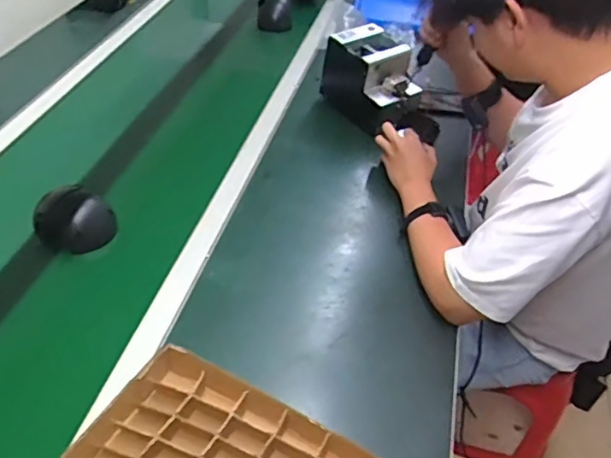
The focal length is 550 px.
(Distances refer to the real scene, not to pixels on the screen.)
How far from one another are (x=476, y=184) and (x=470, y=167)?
3.9 cm

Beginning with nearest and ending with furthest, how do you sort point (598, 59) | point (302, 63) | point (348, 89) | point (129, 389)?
point (129, 389)
point (598, 59)
point (348, 89)
point (302, 63)

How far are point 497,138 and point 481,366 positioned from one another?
1.577 ft

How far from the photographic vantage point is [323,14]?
5.071 feet

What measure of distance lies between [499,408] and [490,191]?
0.84m

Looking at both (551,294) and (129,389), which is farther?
(551,294)

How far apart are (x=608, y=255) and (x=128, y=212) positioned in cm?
76.8

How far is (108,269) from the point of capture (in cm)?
90.3

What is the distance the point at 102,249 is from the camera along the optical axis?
898 millimetres

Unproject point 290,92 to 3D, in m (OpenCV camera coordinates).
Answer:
(-0.032, -0.305, 1.238)

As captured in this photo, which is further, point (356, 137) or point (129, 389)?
point (356, 137)

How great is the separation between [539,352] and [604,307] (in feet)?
0.48

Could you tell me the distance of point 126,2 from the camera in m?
1.49

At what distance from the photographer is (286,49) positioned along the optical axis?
1499mm

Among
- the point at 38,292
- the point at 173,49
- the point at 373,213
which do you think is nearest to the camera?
the point at 38,292

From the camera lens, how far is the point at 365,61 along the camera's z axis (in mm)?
1118

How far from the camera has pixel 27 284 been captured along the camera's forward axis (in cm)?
82.2

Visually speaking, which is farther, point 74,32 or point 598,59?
point 74,32

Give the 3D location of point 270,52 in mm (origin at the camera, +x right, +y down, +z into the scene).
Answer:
(-92, -464, 1456)

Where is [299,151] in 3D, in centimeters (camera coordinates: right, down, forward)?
(-1.2, -15.5, 111.0)

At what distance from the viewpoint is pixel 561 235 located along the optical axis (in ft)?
2.26

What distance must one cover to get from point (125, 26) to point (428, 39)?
2.702 ft

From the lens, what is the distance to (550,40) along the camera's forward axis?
74.0 cm
